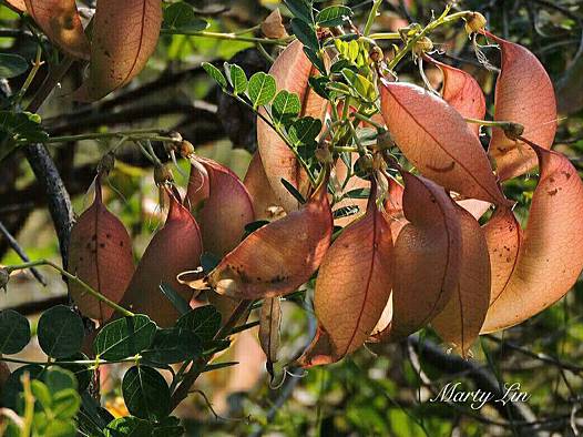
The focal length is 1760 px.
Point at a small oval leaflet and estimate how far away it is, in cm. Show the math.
Position in the image: (60, 332)
Edges: (59, 305), (61, 357)
Apparent span = √((61 - 59)² + (357 - 305)²) = 52 px
Physical span ≈ 1.7 cm
Depth = focal length × physical span / apparent span = 1760 × 1.7 / 52 = 57.5 cm
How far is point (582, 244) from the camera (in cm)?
59.7
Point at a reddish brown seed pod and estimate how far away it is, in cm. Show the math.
Position in the image: (542, 246)
Edges: (509, 326), (573, 166)
Apparent span = √((573 - 509)² + (326 - 166)²) = 172 px
Physical span ≈ 5.8 cm
Depth = focal length × physical span / apparent span = 1760 × 5.8 / 172 = 59.3 cm
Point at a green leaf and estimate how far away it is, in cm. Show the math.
Position in the image: (124, 337)
Edges: (93, 349), (156, 325)
Apparent span = √((156 - 93)² + (349 - 325)²) = 67 px
Physical span ≈ 2.2 cm
Depth = focal length × physical span / apparent span = 1760 × 2.2 / 67 = 57.8 cm
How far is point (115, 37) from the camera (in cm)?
60.7
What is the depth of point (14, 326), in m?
0.58
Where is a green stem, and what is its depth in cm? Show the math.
Position in the image: (114, 135)
Edges: (40, 142), (170, 136)
Apparent span = √((170 - 40)² + (142 - 136)²) = 130 px
Physical span ≈ 4.6 cm
Depth = focal length × physical span / apparent span = 1760 × 4.6 / 130 = 62.3 cm
